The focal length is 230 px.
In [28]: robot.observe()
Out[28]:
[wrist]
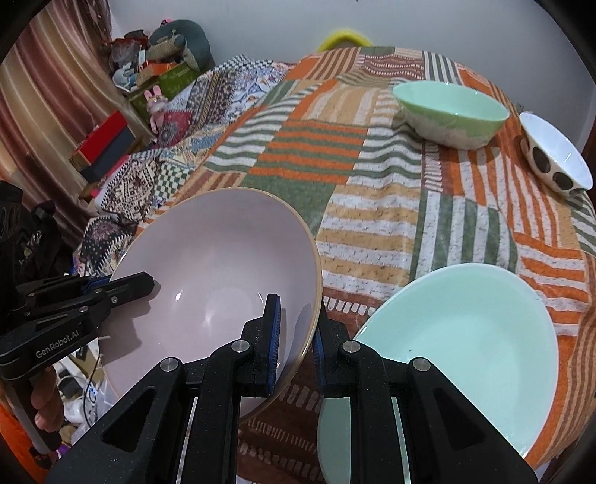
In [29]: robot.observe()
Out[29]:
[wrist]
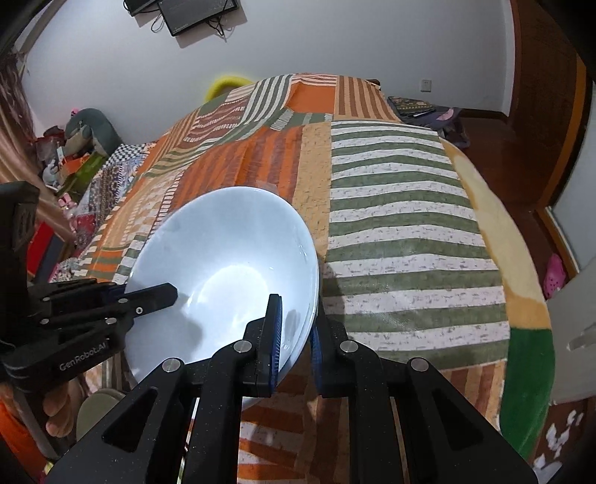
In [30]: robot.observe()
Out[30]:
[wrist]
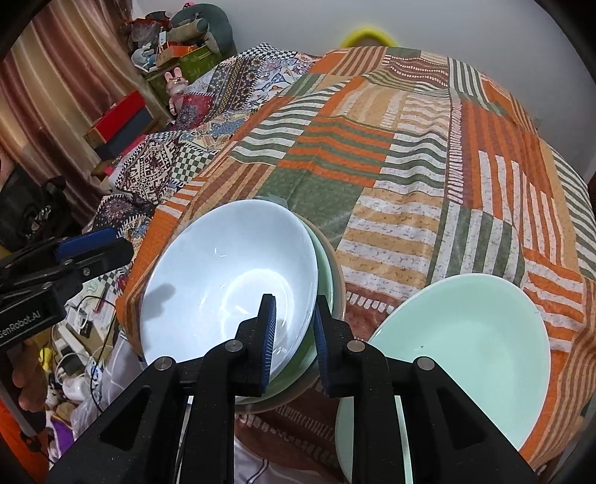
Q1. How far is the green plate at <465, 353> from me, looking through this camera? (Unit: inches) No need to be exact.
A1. 5 inches

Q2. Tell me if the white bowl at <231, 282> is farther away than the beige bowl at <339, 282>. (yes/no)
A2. Yes

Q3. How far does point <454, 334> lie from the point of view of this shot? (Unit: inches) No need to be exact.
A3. 5 inches

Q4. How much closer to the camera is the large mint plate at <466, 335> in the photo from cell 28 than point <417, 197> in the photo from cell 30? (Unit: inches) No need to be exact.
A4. 3 inches

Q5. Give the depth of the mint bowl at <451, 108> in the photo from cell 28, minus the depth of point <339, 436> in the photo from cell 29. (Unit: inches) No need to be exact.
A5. 4 inches

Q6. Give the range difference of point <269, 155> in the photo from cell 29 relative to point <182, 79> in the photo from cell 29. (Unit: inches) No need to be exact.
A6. -30 inches

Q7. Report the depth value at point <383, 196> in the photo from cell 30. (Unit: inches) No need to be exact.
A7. 8 inches

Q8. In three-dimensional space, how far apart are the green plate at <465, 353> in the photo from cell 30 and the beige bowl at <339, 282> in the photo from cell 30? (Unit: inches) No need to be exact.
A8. 5 inches

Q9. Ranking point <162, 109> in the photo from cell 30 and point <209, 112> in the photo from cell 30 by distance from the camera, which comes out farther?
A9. Point <162, 109> in the photo from cell 30

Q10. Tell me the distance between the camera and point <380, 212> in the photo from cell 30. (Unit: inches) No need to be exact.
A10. 8 inches

